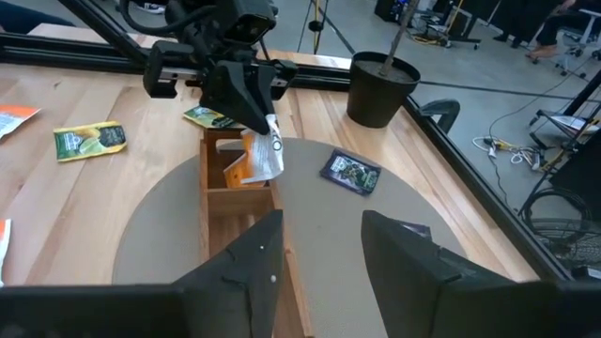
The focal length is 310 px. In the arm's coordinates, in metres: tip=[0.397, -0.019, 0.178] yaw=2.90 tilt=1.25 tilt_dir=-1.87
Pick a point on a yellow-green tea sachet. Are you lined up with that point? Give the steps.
Yellow-green tea sachet: pixel (92, 140)
Going straight down, the gripper lands: below the image
Offset right in the image ≈ -0.246 m
Offset up in the image ≈ 0.248 m
Image right, in the arm's axes = (cos(yaw), sin(yaw)) = (cos(2.90), sin(2.90)) = (-0.971, 0.239)
Image up, in the arm's axes = (-sin(yaw), cos(yaw)) = (-0.239, -0.971)
Move = offset right × image right + offset up × image up = -0.246 × (-0.971, 0.239) + 0.248 × (-0.239, -0.971) = (0.180, -0.300) m
Target = tip + move = (0.397, -0.019) + (0.180, -0.300) = (0.577, -0.319) m
Length of the move = √(0.180² + (-0.300)²) = 0.350 m
Lined up (within 0.02 m)? 0.350 ≥ 0.02, so no
